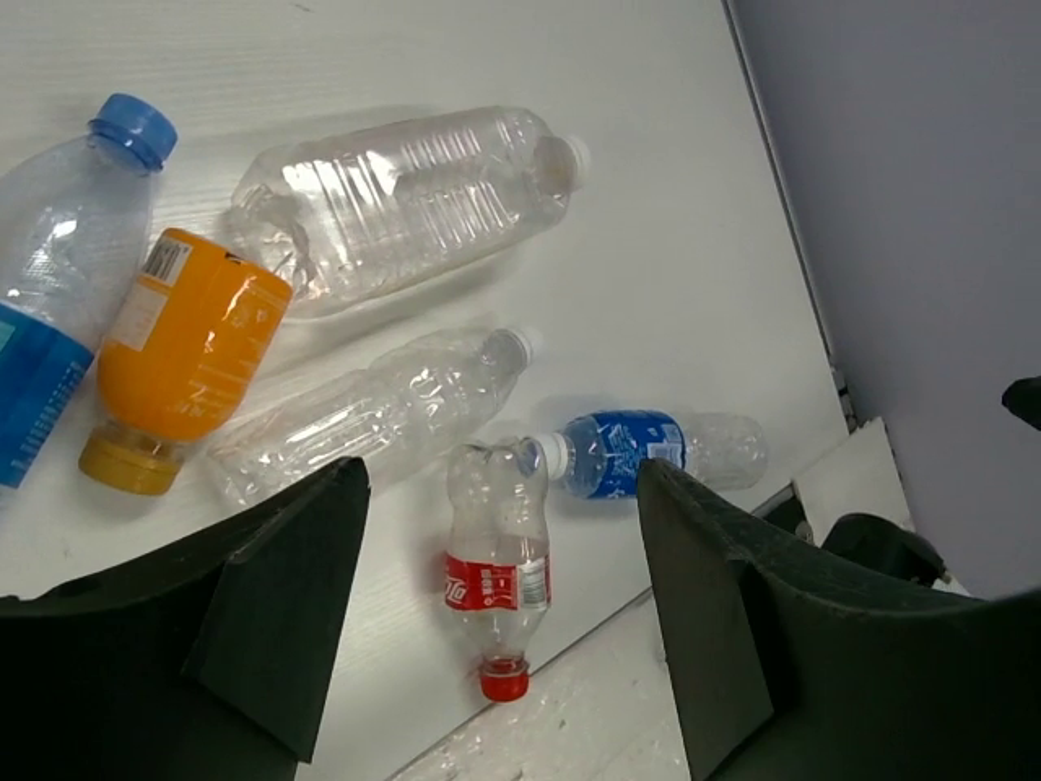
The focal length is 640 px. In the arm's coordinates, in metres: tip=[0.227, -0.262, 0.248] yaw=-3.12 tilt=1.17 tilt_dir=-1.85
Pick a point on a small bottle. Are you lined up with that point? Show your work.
Small bottle: pixel (496, 562)
Where the gripper would land if it went straight down: (267, 498)
Gap right in the image ≈ 0.117 m
Gap up in the image ≈ -0.037 m
Image right, in the arm's axes = (cos(yaw), sin(yaw)) = (cos(-3.12), sin(-3.12)) = (-1.000, -0.022)
Image up, in the arm's axes = (-sin(yaw), cos(yaw)) = (0.022, -1.000)
Move = gap right · image right + gap up · image up = 0.117 · (-1.000, -0.022) + (-0.037) · (0.022, -1.000) = (-0.118, 0.034) m
New position = tip + move = (0.227, -0.262) + (-0.118, 0.034) = (0.109, -0.228) m
Length of the move = √((-0.118)² + 0.034²) = 0.123 m
Lined up (within 0.02 m)? 0.123 ≥ 0.02, so no
